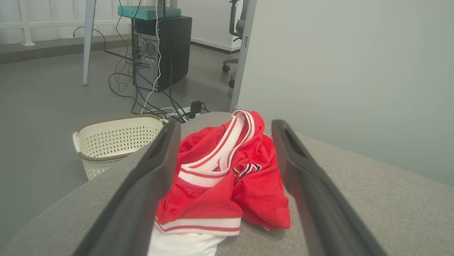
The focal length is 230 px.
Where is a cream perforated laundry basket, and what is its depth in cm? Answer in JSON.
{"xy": [108, 139], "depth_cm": 87.2}
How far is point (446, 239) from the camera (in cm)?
27.0
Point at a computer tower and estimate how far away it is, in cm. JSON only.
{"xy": [172, 43], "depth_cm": 151.0}
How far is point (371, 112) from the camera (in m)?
0.669
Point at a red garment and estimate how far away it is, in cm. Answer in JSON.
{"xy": [226, 189], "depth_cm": 24.5}
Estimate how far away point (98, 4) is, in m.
2.211
